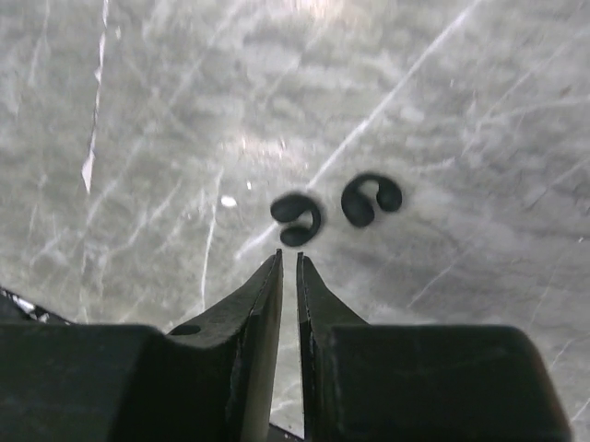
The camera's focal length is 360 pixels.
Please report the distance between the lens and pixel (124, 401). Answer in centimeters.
3.8 centimeters
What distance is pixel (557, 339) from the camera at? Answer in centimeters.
16.8 centimeters
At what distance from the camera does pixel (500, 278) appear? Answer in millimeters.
166 millimeters
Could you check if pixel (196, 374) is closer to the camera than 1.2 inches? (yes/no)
No
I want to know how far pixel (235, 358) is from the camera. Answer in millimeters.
78 millimeters
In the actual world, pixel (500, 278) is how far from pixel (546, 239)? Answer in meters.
0.026 meters
